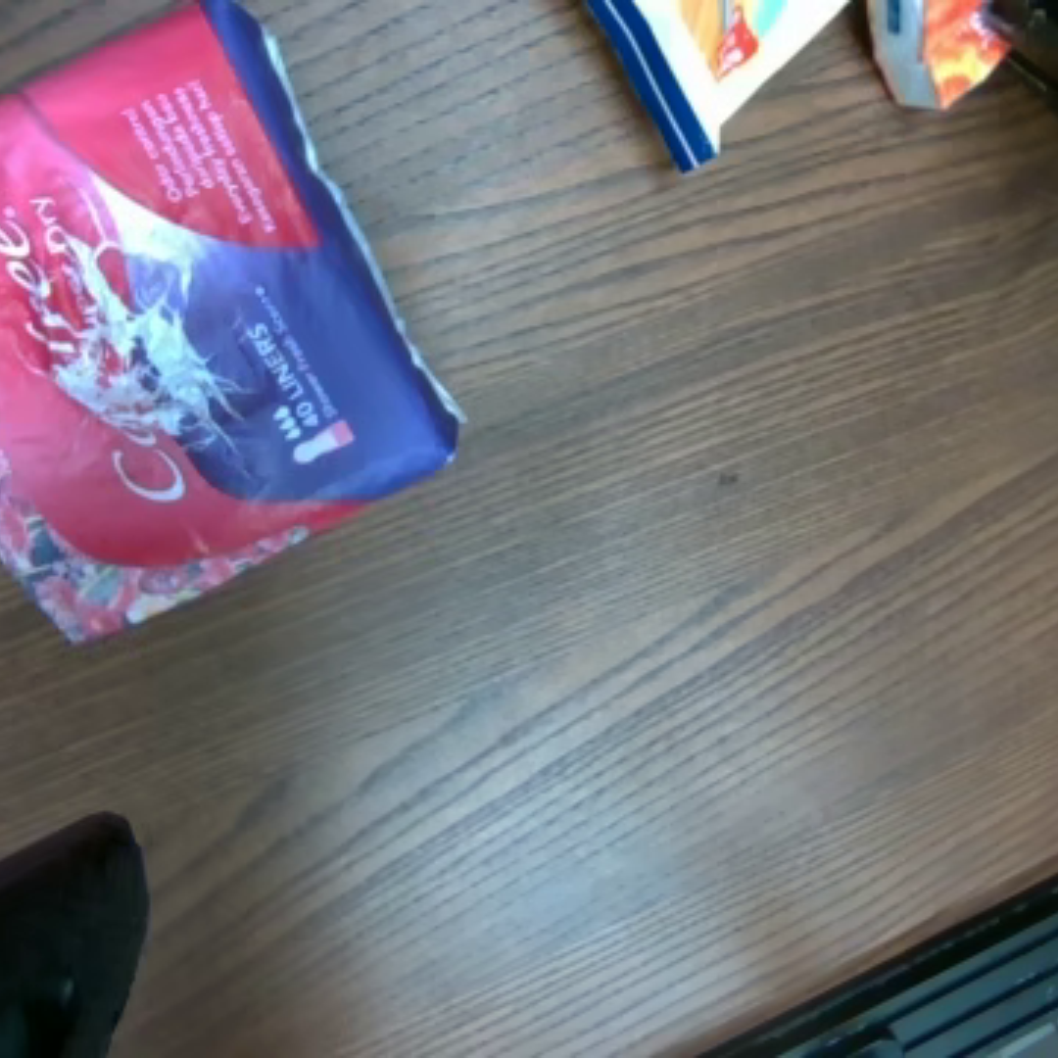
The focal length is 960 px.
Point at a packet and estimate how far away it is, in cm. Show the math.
Location: (89, 277)
Edges: (1, 97), (239, 573)
Size in the image = √((239 - 1)² + (573 - 97)²) = 532 px
Real size ≈ 12.6 cm
Depth = focal length · real size / size in the image = 960 · 12.6 / 532 = 22.7 cm
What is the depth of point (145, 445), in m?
0.244
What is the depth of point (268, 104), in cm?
23.7
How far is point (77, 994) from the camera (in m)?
0.086
